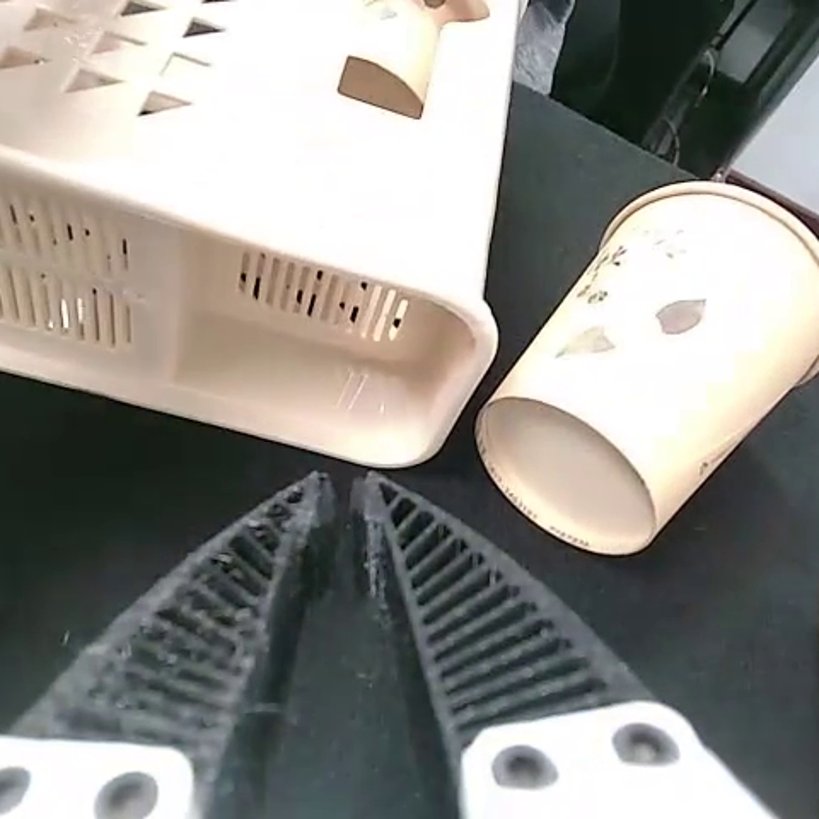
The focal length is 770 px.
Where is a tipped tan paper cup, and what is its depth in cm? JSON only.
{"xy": [664, 391], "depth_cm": 18.7}
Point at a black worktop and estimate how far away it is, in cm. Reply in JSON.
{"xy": [12, 495], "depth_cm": 18.7}
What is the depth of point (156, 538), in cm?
19.0
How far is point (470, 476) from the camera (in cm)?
22.6
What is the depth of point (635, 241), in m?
0.213
